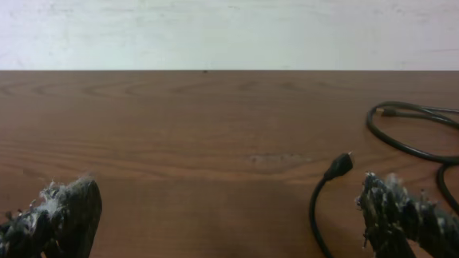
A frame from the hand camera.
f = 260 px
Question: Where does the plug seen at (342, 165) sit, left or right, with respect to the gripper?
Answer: Right, I think.

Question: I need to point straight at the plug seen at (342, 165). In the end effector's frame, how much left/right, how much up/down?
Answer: It's 14.7 cm to the right and 12.4 cm down in the gripper's frame.

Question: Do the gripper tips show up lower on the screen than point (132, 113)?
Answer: Yes.

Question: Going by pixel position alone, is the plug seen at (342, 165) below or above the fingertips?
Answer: In the photo, the plug seen at (342, 165) is above the fingertips.

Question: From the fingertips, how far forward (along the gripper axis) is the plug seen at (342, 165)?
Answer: About 19.9 cm.

